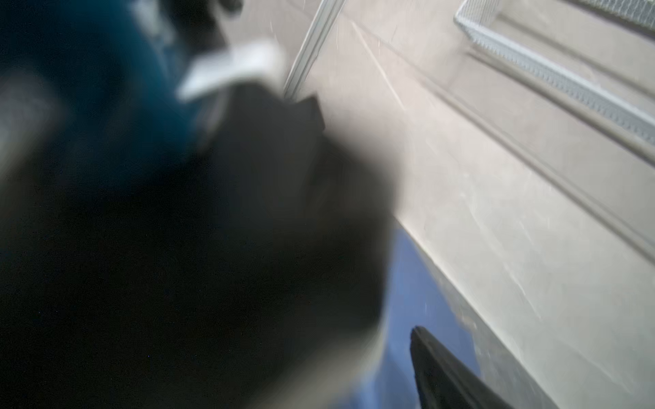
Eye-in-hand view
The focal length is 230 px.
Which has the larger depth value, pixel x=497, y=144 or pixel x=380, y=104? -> pixel x=380, y=104
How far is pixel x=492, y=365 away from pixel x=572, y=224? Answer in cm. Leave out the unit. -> 23.5
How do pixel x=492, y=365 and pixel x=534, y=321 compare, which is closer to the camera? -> pixel x=492, y=365
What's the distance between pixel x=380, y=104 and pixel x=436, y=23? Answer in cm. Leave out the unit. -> 16.7
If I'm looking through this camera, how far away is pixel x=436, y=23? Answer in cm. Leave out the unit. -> 45.4
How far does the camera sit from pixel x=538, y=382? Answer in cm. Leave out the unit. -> 37.1
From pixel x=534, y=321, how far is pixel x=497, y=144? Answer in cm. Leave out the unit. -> 28.5
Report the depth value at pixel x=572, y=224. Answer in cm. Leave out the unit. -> 35.0
